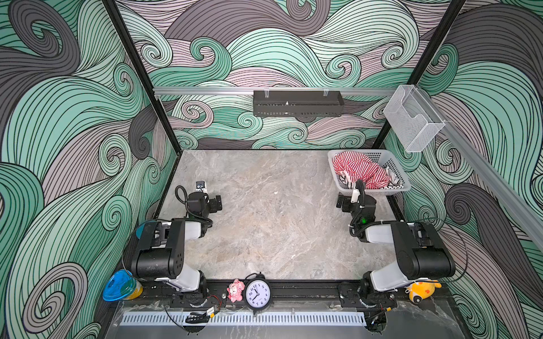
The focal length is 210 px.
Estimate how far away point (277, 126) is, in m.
1.149
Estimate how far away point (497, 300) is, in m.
0.609
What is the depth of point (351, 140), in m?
1.241
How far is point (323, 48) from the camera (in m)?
0.839
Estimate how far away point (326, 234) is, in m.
0.904
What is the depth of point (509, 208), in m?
0.549
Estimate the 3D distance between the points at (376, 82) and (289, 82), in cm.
40.6
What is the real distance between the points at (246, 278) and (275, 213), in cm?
30.4
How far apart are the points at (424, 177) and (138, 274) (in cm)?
107.2
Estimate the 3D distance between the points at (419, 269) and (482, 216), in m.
0.415
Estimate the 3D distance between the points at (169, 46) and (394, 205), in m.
1.269
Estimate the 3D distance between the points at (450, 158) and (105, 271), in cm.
130.4
